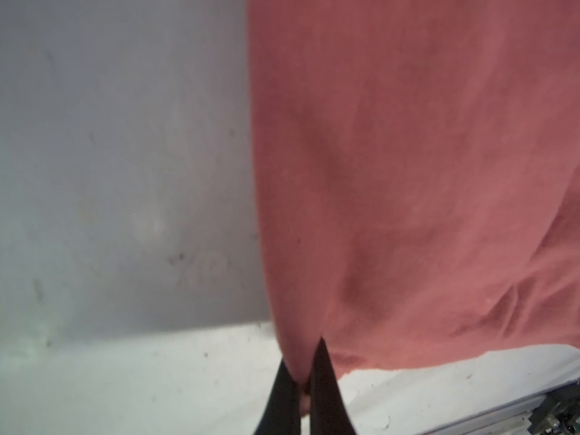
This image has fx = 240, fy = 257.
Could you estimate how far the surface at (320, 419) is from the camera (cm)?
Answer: Maybe 6.0 centimetres.
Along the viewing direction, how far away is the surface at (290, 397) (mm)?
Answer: Maybe 67 millimetres.
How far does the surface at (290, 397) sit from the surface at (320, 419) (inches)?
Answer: Around 0.4 inches, point to point.
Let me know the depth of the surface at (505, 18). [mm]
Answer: 53 millimetres from the camera.
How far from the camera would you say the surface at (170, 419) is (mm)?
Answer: Looks like 119 millimetres.
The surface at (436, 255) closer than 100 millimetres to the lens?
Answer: yes
